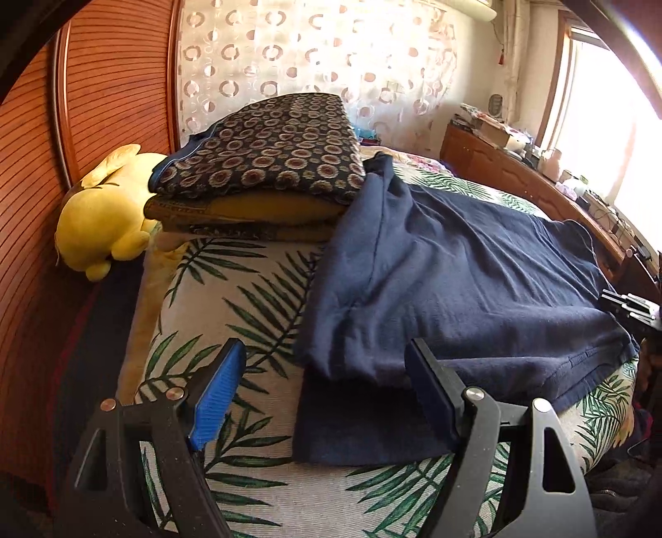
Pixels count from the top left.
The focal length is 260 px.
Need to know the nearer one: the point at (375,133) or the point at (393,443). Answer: point at (393,443)
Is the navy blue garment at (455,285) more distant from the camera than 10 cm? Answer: Yes
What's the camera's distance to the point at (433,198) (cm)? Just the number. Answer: 29.1
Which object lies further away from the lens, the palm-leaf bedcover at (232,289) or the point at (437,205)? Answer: point at (437,205)
